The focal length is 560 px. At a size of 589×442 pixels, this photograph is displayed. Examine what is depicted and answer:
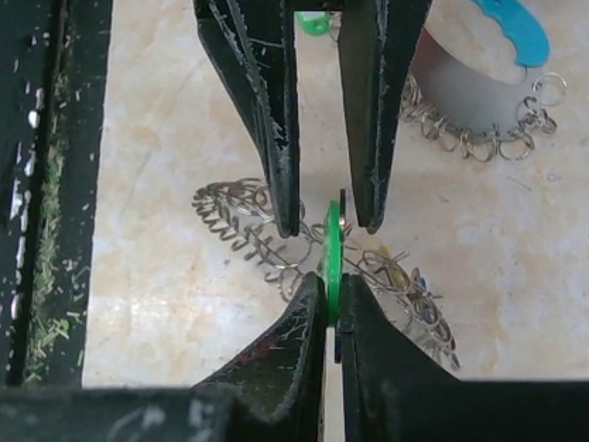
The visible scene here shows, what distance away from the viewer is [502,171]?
372 mm

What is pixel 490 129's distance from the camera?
377 millimetres

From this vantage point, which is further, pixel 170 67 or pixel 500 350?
pixel 170 67

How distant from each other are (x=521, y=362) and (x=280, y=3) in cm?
29.3

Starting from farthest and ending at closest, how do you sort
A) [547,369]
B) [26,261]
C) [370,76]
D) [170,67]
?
[170,67], [26,261], [547,369], [370,76]

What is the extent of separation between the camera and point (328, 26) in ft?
1.32

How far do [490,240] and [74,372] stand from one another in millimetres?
281

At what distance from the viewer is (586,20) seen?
400 millimetres

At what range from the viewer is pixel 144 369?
348mm

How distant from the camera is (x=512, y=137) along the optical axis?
1.234 feet

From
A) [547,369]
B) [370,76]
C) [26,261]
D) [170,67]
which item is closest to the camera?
[370,76]

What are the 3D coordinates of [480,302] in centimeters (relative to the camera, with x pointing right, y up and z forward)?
(12.1, -5.3, 35.0)

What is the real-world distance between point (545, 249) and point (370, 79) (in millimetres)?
268

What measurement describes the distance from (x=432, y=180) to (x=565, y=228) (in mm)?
97

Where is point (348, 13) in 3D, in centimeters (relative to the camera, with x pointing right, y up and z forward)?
(1.6, 6.3, 16.7)

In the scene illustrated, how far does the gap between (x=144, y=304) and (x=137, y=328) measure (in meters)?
0.01

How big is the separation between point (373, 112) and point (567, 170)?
28.3 centimetres

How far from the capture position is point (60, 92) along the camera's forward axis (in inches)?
16.30

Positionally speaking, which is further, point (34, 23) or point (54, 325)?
point (34, 23)

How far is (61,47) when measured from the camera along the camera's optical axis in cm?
42.1

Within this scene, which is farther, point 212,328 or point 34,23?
point 34,23

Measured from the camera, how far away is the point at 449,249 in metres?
0.36

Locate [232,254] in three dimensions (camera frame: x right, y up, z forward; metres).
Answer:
(-0.039, -0.022, 0.364)
